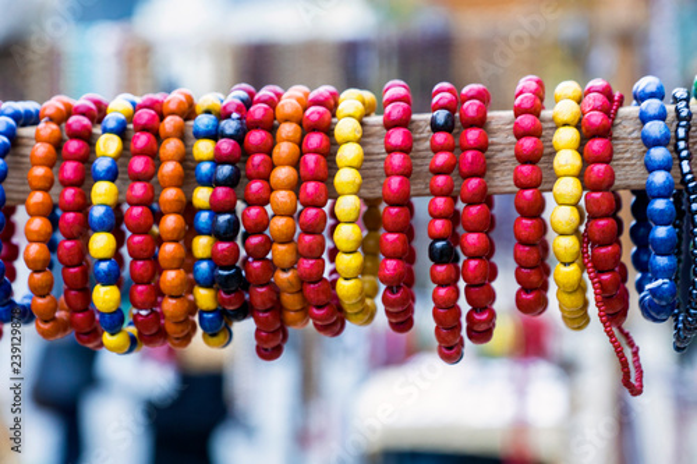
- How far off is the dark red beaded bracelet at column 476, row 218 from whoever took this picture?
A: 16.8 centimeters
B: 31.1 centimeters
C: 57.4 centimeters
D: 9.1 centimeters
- B
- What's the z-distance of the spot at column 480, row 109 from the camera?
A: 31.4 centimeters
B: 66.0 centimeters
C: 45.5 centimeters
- A
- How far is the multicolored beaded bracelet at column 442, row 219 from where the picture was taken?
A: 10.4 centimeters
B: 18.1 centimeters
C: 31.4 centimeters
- C
